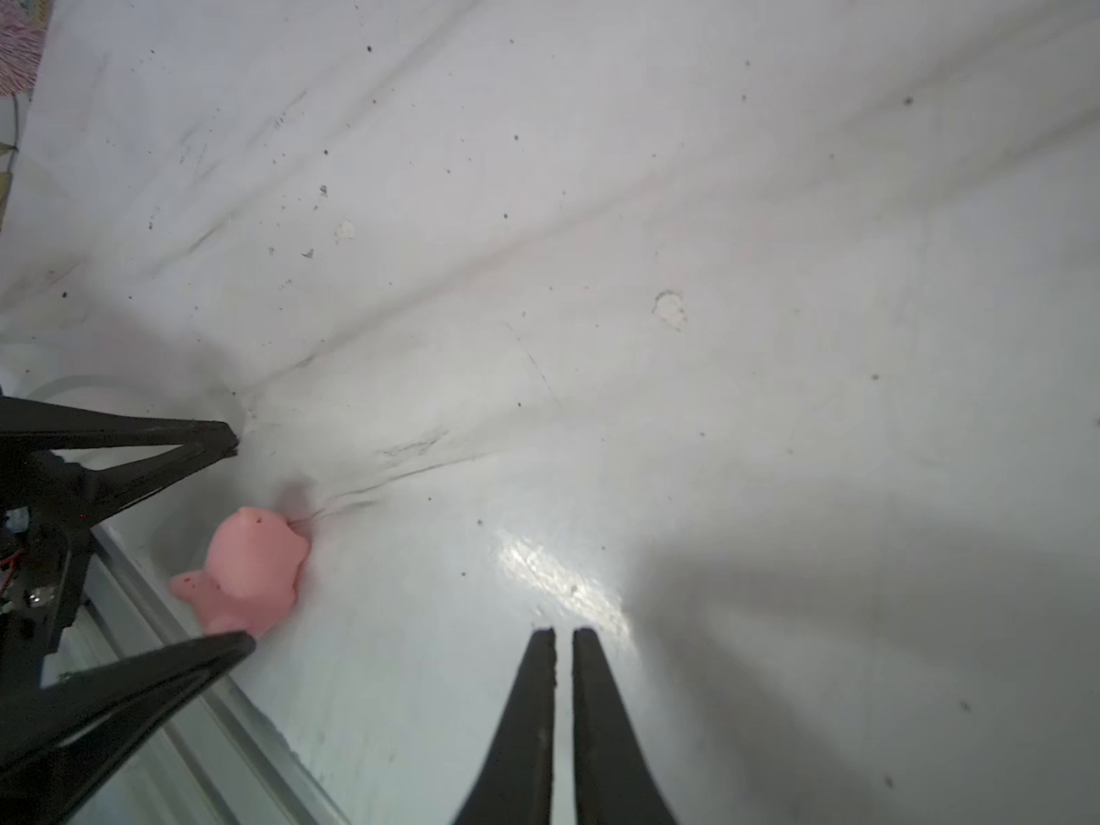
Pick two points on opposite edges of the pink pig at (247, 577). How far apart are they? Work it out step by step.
Real span ≈ 3.6 cm
Edge pixels: (211, 541), (286, 616)
Span in the image = √((286 - 211)² + (616 - 541)²) = 106 px
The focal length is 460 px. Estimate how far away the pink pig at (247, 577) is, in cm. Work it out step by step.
Depth = focal length × real span / span in the image = 460 × 3.6 / 106 = 15.6 cm
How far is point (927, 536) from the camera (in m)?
0.088
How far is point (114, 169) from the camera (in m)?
0.314
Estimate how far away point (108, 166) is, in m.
0.320
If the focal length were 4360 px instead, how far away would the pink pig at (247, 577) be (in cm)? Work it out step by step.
Depth = focal length × real span / span in the image = 4360 × 3.6 / 106 = 148.1 cm
